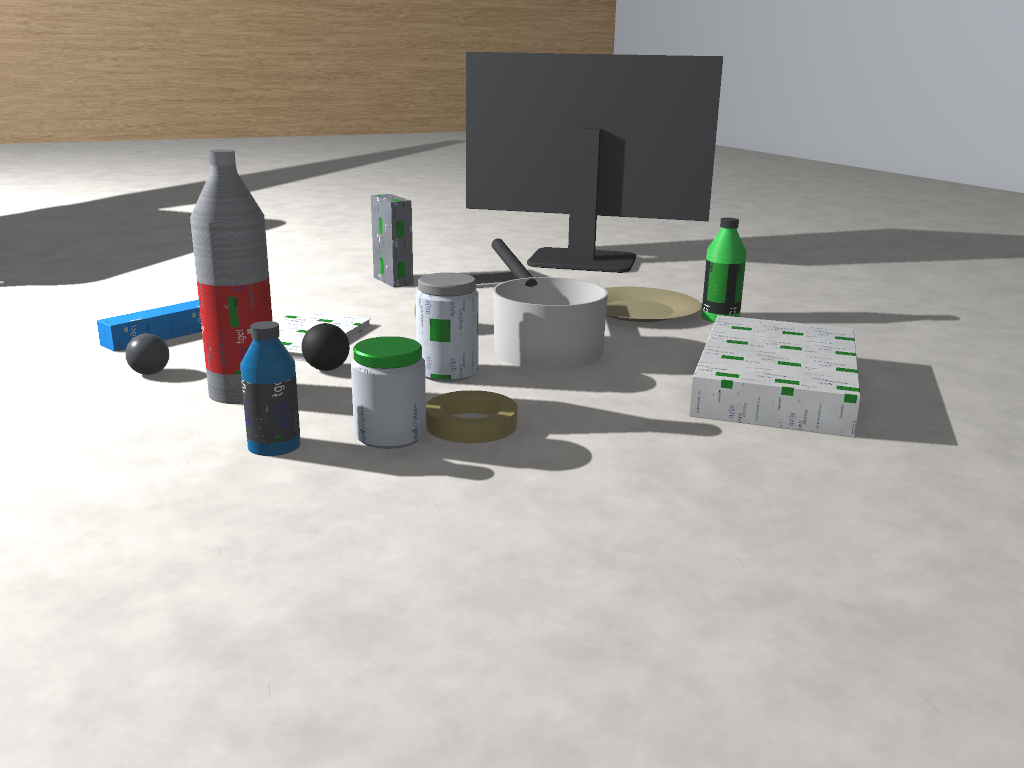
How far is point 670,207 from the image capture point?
1906 mm

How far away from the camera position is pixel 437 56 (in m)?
4.731

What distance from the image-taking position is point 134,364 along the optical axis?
124.6 centimetres

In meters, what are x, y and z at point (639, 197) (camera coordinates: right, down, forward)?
(0.265, -0.388, 1.913)

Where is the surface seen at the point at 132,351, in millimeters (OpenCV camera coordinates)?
(-512, -44, 1242)

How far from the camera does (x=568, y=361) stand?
4.338ft

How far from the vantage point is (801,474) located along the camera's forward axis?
1.007 m

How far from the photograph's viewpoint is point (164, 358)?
126.0 centimetres

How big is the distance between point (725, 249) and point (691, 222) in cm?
97.0

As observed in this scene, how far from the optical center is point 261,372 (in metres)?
0.996

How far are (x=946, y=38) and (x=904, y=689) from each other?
10.558 ft

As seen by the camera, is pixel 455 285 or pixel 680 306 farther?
pixel 680 306

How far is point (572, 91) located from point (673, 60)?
0.683ft

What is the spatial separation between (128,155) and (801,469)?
340.2 centimetres

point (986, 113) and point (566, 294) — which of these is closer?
point (566, 294)

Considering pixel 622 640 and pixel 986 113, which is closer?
pixel 622 640

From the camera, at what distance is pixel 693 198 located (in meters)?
1.890
